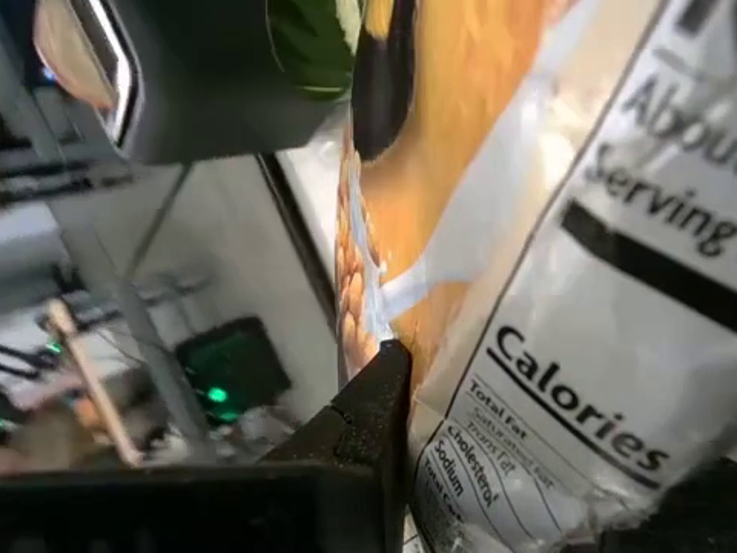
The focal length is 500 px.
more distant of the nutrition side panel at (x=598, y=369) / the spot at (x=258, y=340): The spot at (x=258, y=340)
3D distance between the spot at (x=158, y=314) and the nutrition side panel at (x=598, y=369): 3.54m
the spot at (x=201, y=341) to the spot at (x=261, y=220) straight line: 0.75m
